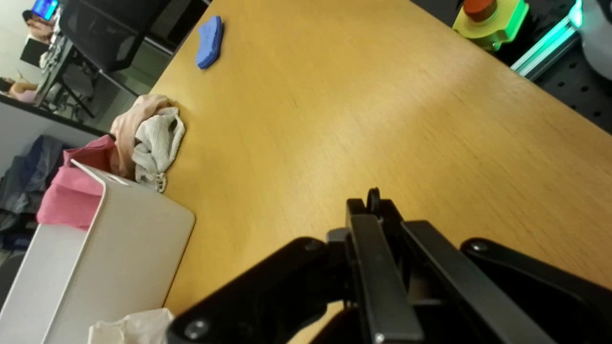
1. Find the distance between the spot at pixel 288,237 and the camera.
Approximately 0.452 meters.
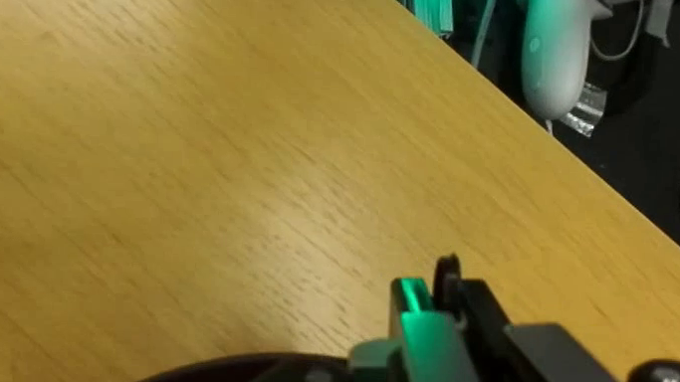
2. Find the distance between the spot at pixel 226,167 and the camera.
Approximately 0.247 meters.
